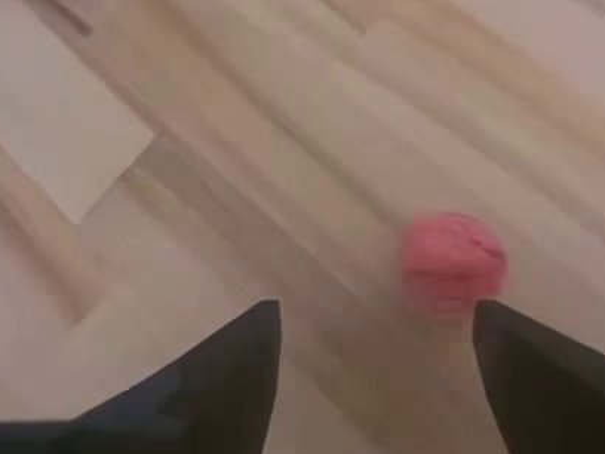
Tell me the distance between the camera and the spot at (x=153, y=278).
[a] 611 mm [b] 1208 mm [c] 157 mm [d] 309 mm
[c]
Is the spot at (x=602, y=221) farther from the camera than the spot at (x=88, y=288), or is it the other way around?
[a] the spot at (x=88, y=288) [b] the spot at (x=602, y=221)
[a]
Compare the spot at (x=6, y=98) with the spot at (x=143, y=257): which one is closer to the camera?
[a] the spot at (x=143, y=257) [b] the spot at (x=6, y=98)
[a]
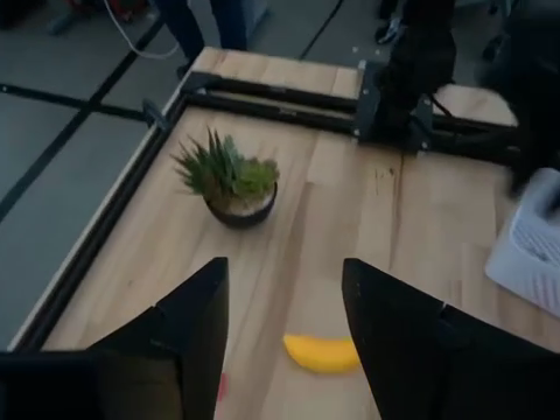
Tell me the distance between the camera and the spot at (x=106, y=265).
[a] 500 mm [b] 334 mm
[a]
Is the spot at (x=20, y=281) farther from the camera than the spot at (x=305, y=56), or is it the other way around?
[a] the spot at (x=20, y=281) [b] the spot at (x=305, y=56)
[b]
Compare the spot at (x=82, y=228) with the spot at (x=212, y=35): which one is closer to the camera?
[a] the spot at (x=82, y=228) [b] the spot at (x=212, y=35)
[a]
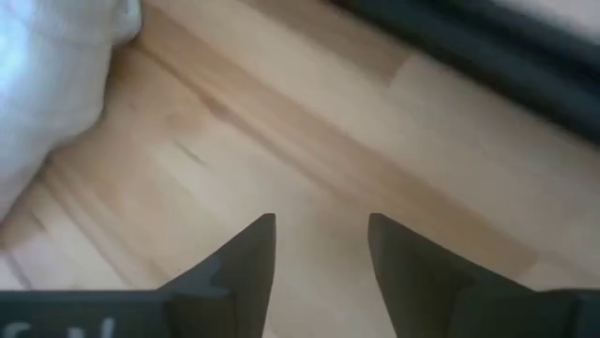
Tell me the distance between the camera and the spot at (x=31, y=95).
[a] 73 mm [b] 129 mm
[b]
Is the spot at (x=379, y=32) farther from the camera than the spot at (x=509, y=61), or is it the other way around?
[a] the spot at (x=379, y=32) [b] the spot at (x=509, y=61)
[a]
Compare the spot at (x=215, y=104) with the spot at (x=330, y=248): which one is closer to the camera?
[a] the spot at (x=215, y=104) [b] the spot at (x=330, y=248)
[b]
